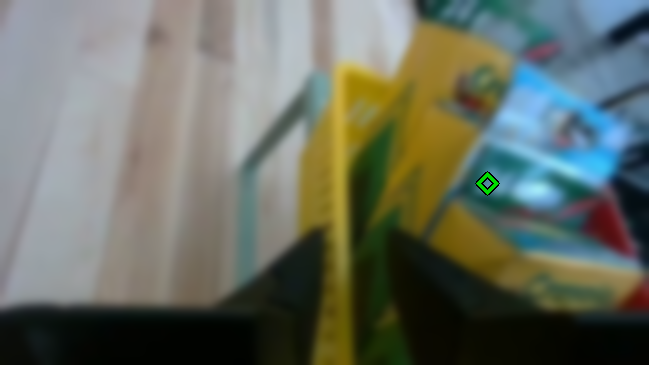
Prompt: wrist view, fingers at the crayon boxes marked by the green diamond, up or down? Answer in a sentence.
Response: Move the hand up.

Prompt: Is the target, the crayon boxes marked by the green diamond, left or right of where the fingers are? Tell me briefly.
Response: From what I can see, right.

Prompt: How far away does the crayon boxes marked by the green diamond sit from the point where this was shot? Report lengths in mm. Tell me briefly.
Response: 96 millimeters.

